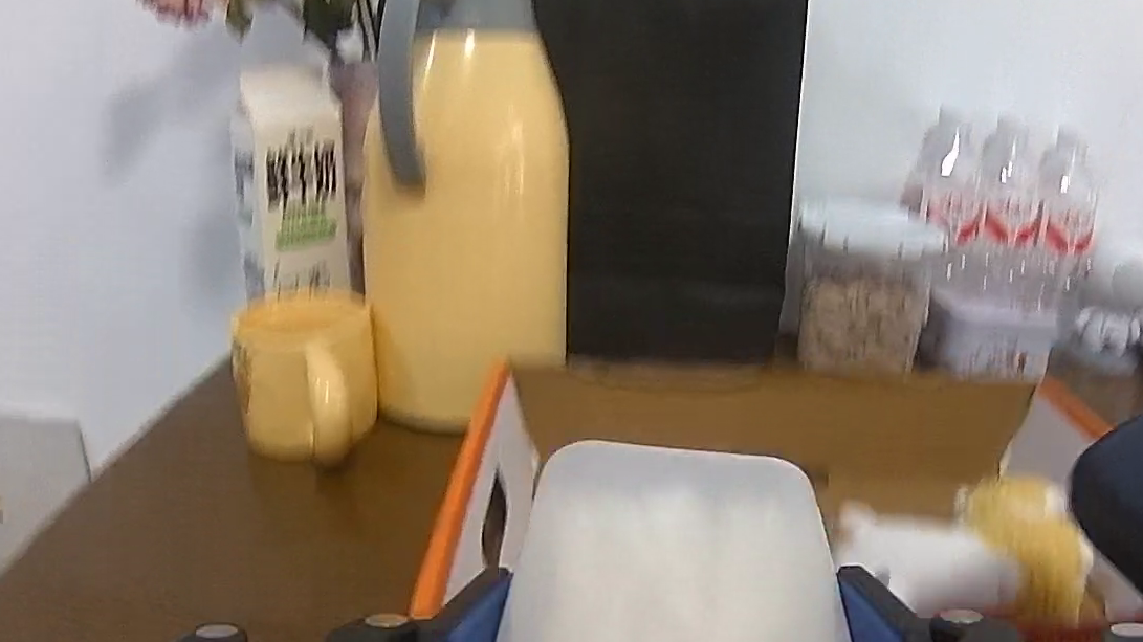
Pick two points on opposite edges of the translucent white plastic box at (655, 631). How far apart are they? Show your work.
Real size: about 5.7 cm
Edge pixels: (498, 628), (848, 635)
Size in pixels = sqrt((848 - 498)^2 + (635 - 628)^2) = 350 px
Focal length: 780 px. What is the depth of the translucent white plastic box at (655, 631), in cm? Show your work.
Depth = focal length * real size / size in pixels = 780 * 5.7 / 350 = 12.7 cm
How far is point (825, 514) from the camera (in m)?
0.433
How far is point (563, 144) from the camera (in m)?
0.493
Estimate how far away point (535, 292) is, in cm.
50.1
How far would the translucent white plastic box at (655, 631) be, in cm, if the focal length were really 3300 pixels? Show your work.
Depth = focal length * real size / size in pixels = 3300 * 5.7 / 350 = 53.7 cm
